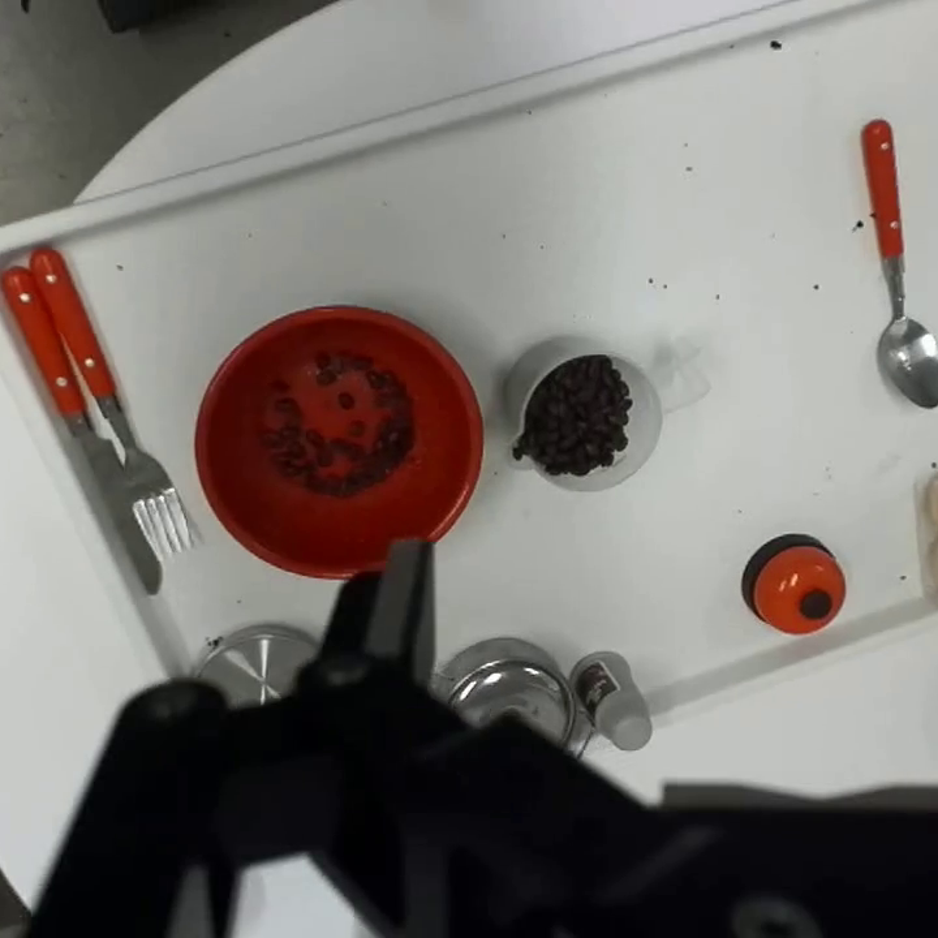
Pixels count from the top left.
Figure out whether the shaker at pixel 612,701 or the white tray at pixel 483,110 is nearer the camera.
The white tray.
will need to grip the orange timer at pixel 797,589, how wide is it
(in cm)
Approx. 6.9 centimetres.
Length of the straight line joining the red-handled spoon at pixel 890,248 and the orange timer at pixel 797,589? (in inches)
Approx. 9.2 inches.
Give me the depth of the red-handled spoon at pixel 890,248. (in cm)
Approx. 62.6 centimetres.
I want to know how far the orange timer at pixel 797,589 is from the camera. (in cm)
Approx. 65.4 centimetres.
